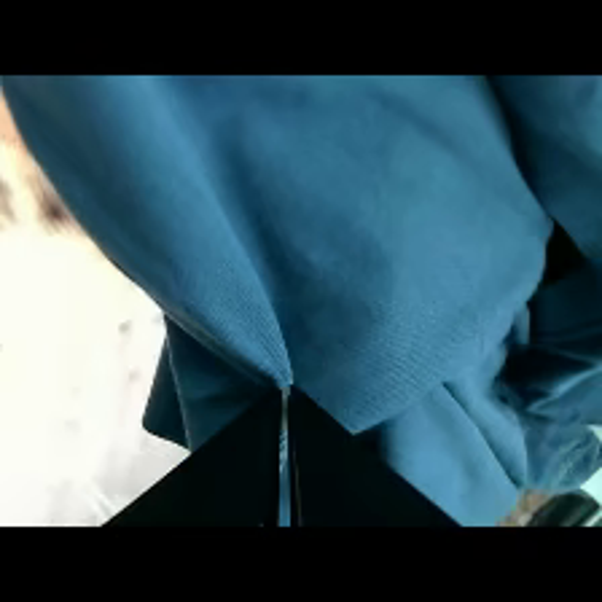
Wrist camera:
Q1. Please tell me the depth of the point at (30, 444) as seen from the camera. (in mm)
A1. It's about 194 mm away.

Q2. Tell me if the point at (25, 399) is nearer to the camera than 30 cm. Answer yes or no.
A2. yes

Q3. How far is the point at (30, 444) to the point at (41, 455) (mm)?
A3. 5 mm

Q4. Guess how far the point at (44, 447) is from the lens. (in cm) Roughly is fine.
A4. The camera is 20 cm from the point at (44, 447).

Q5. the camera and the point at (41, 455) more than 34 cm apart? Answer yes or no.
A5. no

